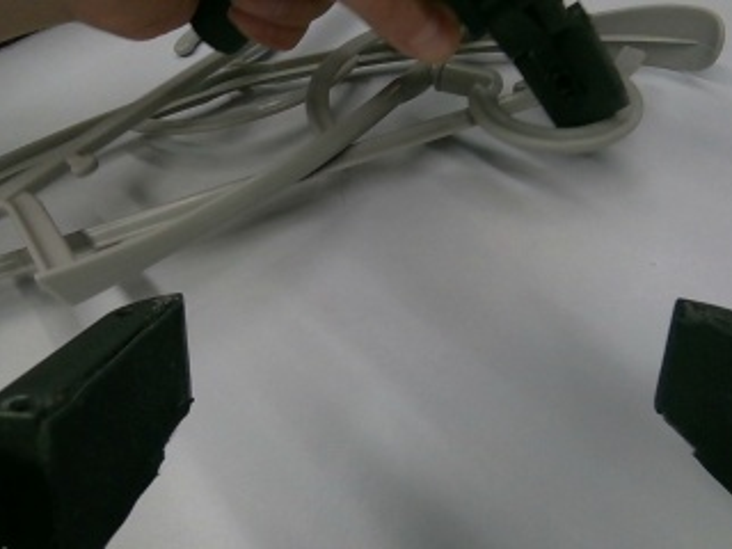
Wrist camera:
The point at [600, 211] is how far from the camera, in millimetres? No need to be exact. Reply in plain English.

193 millimeters from the camera.

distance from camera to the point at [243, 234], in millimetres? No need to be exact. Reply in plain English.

About 207 millimeters.

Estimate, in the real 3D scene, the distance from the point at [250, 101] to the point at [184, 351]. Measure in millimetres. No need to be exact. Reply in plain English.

About 206 millimeters.

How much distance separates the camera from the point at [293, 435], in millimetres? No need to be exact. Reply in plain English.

Roughly 153 millimeters from the viewpoint.

